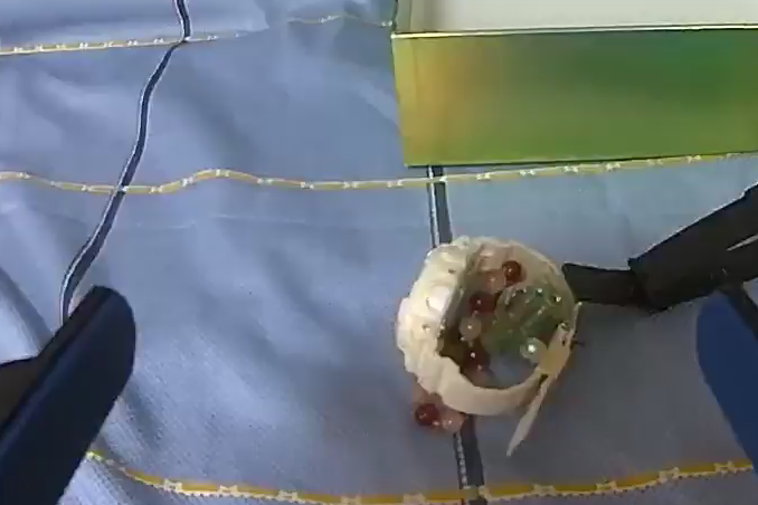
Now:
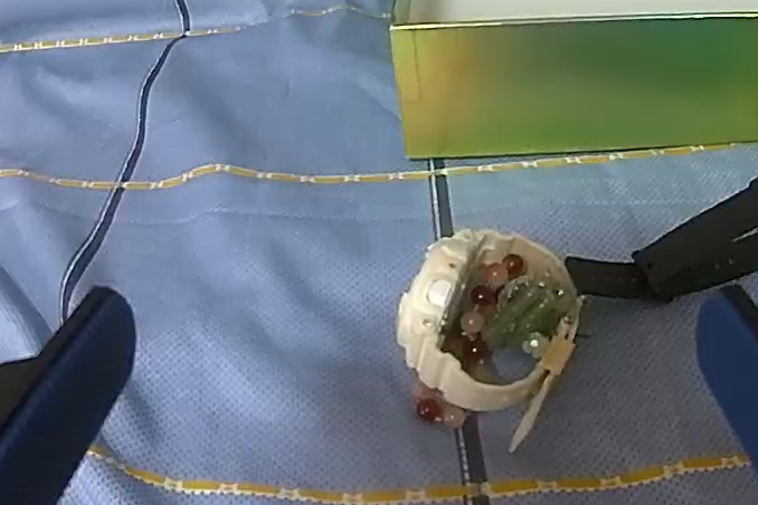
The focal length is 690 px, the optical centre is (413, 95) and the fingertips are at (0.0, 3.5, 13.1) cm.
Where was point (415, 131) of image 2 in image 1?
[414, 139]
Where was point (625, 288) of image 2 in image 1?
[621, 296]
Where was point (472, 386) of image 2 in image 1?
[470, 390]
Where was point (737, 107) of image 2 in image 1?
[732, 119]
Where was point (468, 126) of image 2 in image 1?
[467, 135]
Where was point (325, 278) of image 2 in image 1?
[324, 285]
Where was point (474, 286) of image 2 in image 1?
[473, 292]
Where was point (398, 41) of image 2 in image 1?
[399, 50]
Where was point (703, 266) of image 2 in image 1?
[698, 275]
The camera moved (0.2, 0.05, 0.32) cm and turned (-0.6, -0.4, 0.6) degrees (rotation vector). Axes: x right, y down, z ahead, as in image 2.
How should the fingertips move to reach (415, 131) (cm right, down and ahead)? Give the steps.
Same point in image 1: (414, 139)
Lens distortion: small
Corrected for the turn = (414, 139) rotated by (0.6, 0.4, -0.6) degrees = (419, 132)
Parallax in x = 419 - 415 = 4 px, too small to triangulate
Depth ≈ 31.6 cm
Right of the camera = (x - centre x) * depth / focal length = (415 - 413) * 31.6 / 690 = 0.1 cm
Down from the camera = (y - centre y) * depth / focal length = (131 - 95) * 31.6 / 690 = 1.6 cm
Offset = (right, down, depth) - fingertips = (0.1, 1.6, 31.6) - (0.0, 3.5, 13.1) = (0.1, -1.9, 18.5) cm
Between the fingers? no
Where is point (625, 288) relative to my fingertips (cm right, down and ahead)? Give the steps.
Same point in image 1: (621, 296)
Lens distortion: too large to triangulate
Depth ≈ 24.1 cm
Right of the camera ≈ 7.9 cm
Down from the camera ≈ 7.2 cm
Offset = (right, down, depth) - fingertips = (7.9, 7.2, 24.1) - (0.0, 3.5, 13.1) = (7.9, 3.7, 11.0) cm
Between the fingers? no
